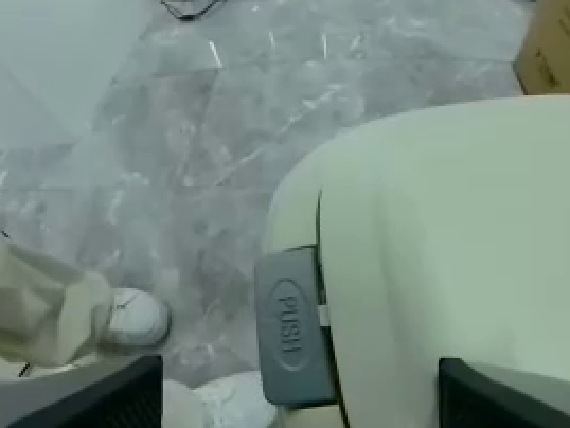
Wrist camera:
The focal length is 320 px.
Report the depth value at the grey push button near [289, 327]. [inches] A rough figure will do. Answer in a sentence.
Along the camera's viewing axis, the grey push button near [289, 327] is 5 inches out.
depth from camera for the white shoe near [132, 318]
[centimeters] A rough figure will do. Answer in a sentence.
The white shoe near [132, 318] sits 49 centimeters from the camera.
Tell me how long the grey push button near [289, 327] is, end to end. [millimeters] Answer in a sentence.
A ruler laid along the grey push button near [289, 327] would read about 63 millimeters.
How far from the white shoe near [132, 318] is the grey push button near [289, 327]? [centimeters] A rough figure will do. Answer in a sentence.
Between the grey push button near [289, 327] and the white shoe near [132, 318], the distance is 47 centimeters.
